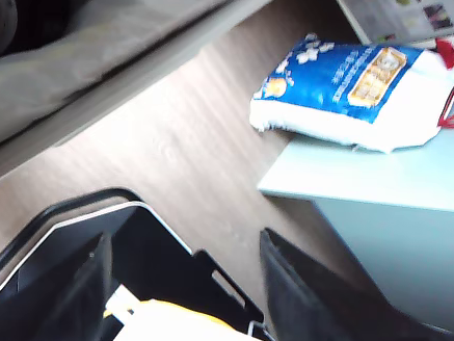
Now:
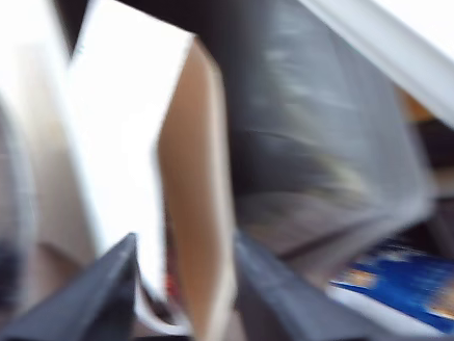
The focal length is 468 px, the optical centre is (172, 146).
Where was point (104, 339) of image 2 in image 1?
on the gripper
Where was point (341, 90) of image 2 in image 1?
out of view
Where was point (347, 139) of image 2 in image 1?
out of view
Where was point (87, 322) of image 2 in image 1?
on the gripper
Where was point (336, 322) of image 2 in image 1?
on the gripper
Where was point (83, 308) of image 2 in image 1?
on the gripper
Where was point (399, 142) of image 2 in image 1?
out of view
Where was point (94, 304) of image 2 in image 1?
on the gripper
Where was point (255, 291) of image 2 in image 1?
on the gripper
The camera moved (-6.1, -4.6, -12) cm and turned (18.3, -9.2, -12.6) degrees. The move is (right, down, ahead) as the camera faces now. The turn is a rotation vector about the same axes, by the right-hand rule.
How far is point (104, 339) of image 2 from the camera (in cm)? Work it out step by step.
Same point in image 1: it moves with the camera, so can't triangulate
Depth by eye ≈ 9.6 cm
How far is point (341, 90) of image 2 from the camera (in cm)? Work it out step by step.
Same point in image 1: out of view, so can't triangulate
Depth by eye ≈ 36.2 cm
